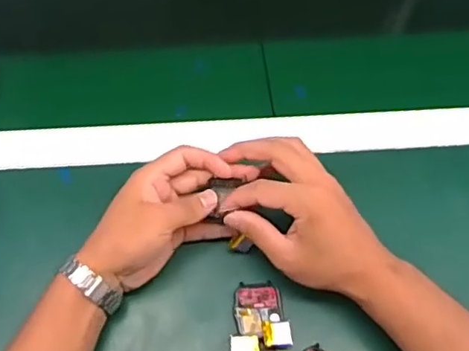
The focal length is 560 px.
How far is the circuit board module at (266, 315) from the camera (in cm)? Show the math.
Edges: (268, 282), (268, 348)
True size ≈ 5.3 cm
Size in pixels = 348 - 282 = 66 px
Depth = focal length * true size / size in pixels = 560 * 5.3 / 66 = 45.0 cm
